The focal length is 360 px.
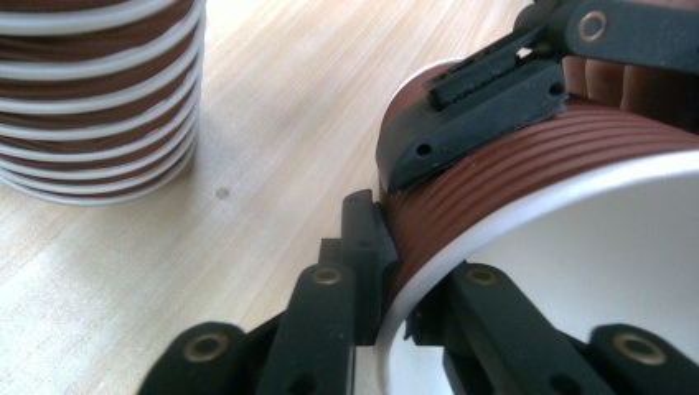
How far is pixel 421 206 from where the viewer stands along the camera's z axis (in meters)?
0.085

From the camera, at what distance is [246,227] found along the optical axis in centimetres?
17.9

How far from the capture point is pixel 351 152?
8.70 inches

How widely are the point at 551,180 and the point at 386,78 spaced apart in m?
0.208

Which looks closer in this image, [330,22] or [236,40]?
[236,40]

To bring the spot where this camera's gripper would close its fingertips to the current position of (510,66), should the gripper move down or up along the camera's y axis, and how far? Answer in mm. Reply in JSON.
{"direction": "up", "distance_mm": 38}

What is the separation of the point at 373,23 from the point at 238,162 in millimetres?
160

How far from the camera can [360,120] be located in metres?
0.233

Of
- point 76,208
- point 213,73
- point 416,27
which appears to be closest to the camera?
point 76,208

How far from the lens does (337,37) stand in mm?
251

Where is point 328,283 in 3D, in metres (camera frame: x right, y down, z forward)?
(-0.004, 0.017, 0.070)

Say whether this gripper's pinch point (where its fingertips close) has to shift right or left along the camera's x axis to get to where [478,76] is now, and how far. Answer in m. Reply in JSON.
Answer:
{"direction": "right", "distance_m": 0.021}

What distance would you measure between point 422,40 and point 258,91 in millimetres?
153

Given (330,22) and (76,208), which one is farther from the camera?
(330,22)

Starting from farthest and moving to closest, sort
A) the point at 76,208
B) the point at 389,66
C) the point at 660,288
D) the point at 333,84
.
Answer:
the point at 389,66 → the point at 333,84 → the point at 76,208 → the point at 660,288

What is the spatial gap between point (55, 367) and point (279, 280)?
0.090 metres

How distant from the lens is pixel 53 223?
0.484 feet

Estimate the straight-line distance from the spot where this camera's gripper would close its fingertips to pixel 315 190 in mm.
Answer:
93

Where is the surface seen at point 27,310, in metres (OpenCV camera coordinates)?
(-0.122, 0.043, 0.135)

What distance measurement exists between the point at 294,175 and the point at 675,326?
0.558 feet

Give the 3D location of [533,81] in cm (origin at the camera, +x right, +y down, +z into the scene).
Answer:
(4.0, -2.5, 7.7)

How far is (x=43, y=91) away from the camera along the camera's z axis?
0.088 m

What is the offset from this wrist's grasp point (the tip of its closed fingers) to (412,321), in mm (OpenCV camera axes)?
(5, 21, -31)

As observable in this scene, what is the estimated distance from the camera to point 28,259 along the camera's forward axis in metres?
0.140

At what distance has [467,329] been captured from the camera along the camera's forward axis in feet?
0.211

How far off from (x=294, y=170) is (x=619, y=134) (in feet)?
0.511

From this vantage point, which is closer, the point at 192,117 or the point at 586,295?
the point at 586,295
